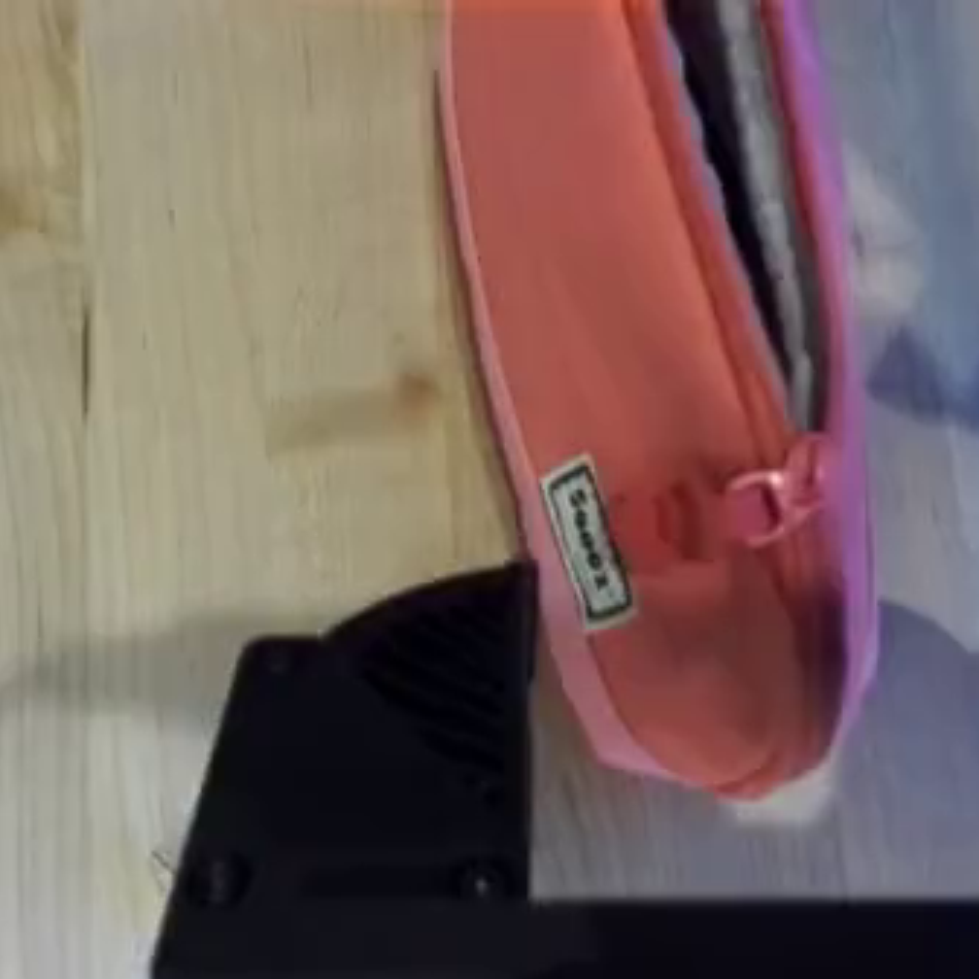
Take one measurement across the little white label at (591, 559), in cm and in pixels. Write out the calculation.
Real span ~ 3.7 cm
Opposite edges: (563, 465), (611, 624)
Span in the image = sqrt((611 - 563)**2 + (624 - 465)**2) = 166 px
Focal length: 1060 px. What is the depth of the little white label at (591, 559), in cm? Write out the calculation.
Distance = focal length * real span / span in the image = 1060 * 3.7 / 166 = 23.6 cm
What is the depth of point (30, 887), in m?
0.248
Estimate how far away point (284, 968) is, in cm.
9.8
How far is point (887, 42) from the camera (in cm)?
31.6
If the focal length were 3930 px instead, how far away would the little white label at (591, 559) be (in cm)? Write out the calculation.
Distance = focal length * real span / span in the image = 3930 * 3.7 / 166 = 87.6 cm
